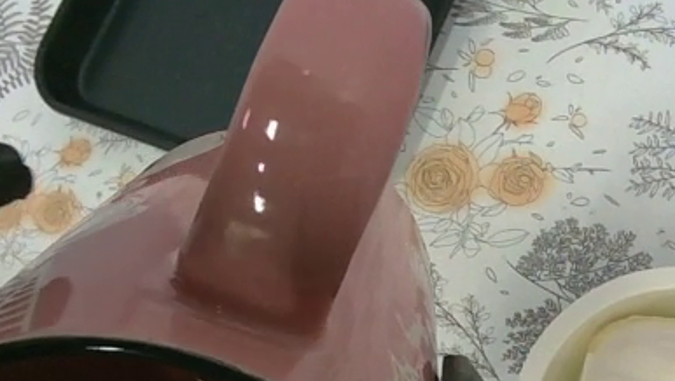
> From the camera, how far is pixel <191, 130>? Answer in metres.
0.46 m
> From the camera, how far is pixel <511, 53>? Answer in metres.
0.41 m
> From the camera, how far is pixel <623, 214>? Answer in metres.
0.36 m
> From the camera, how far is pixel <431, 124>? Answer in metres.
0.41 m
